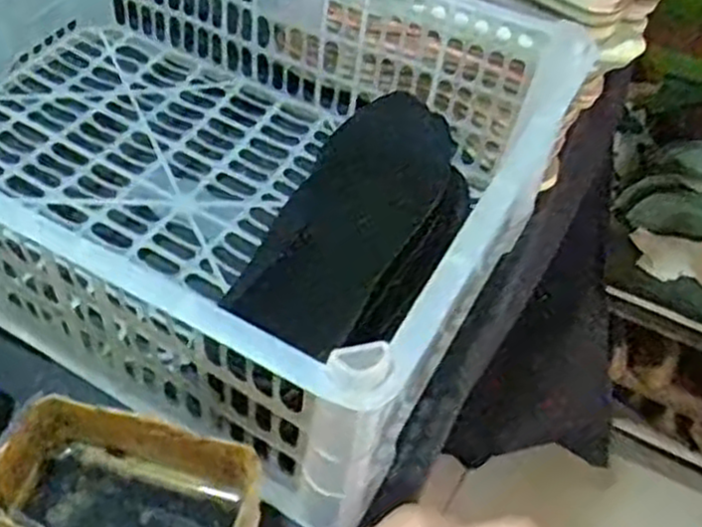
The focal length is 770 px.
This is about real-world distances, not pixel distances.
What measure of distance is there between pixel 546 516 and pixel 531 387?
286 mm

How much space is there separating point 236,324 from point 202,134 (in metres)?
0.31

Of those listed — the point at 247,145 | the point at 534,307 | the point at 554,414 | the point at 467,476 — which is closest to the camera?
the point at 247,145

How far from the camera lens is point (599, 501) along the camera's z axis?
1.35 metres

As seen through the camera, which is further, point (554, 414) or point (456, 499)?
point (456, 499)

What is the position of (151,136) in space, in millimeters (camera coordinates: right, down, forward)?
(-159, -101, 599)

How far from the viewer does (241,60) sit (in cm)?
63.6

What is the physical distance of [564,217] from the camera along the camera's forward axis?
897 millimetres

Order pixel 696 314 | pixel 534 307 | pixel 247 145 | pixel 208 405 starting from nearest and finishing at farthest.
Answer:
1. pixel 208 405
2. pixel 247 145
3. pixel 696 314
4. pixel 534 307

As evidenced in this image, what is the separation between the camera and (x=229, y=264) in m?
0.52

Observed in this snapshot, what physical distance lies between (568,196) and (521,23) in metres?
0.42

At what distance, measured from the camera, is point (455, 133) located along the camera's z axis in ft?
1.93

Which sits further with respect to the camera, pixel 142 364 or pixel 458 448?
pixel 458 448

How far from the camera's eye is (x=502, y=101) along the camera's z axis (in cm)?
54.3

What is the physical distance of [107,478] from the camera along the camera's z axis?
1.360 feet

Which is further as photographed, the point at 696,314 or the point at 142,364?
the point at 696,314

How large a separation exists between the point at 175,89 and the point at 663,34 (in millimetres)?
702

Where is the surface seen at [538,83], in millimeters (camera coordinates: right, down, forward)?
(121, -118, 515)

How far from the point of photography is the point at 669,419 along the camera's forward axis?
3.884 ft

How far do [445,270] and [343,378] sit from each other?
3.16 inches

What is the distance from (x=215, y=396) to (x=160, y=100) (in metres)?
0.32

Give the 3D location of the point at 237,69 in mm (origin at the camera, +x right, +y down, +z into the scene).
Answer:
(-96, -164, 640)

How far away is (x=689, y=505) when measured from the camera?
4.612 feet
